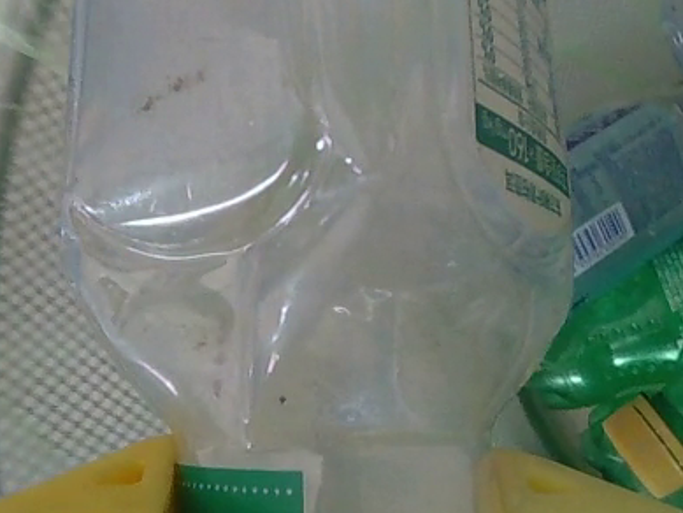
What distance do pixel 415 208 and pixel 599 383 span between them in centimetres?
24.9

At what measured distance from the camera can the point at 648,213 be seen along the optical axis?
10.20 inches

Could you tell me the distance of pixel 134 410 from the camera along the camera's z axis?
0.560 feet

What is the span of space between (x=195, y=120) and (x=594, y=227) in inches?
7.88

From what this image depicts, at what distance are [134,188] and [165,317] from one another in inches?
0.68

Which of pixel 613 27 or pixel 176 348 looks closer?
pixel 176 348

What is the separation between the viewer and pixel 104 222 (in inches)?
3.45

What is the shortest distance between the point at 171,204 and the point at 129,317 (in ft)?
0.049

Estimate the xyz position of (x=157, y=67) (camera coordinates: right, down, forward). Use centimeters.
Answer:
(-2.5, -2.5, 9.0)

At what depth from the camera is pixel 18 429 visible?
150mm

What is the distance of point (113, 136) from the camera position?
0.300ft

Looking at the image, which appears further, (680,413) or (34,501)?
(680,413)

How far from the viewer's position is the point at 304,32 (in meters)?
0.082

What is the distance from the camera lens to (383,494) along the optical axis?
7.2cm

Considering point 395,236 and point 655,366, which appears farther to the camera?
point 655,366

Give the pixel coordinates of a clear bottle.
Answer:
(302,162)

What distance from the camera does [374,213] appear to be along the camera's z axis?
0.078 metres

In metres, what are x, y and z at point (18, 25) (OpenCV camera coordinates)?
(-0.072, -0.051, 0.149)
